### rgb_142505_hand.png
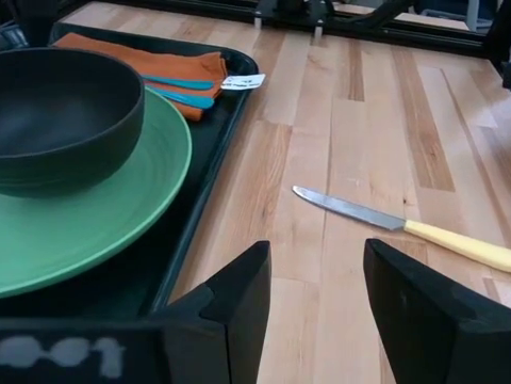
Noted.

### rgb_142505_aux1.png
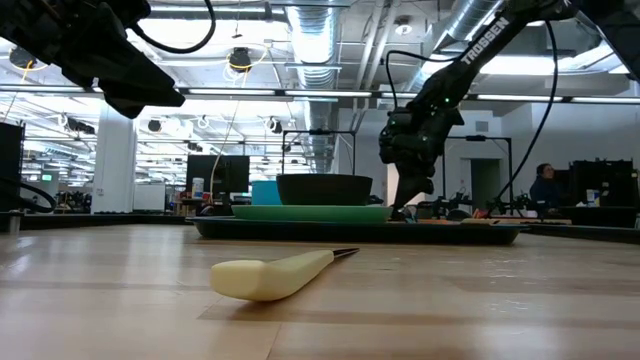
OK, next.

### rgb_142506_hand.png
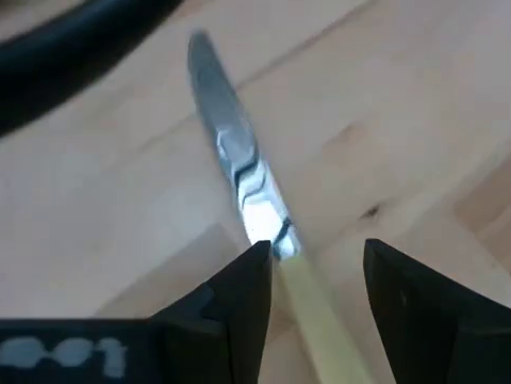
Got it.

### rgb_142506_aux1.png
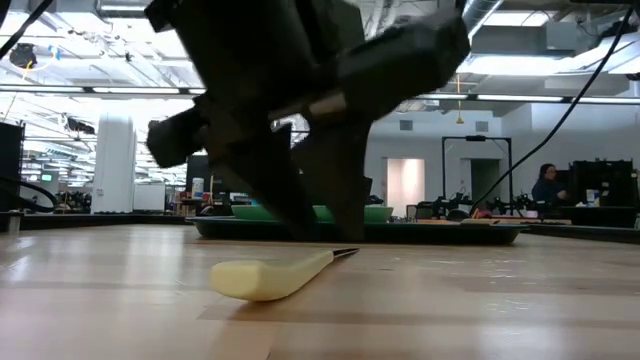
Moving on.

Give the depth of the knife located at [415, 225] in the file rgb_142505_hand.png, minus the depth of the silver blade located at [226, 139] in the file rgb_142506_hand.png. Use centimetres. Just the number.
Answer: 16.3
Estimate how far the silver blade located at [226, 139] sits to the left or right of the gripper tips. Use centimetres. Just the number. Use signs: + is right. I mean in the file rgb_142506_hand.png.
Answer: -3.6
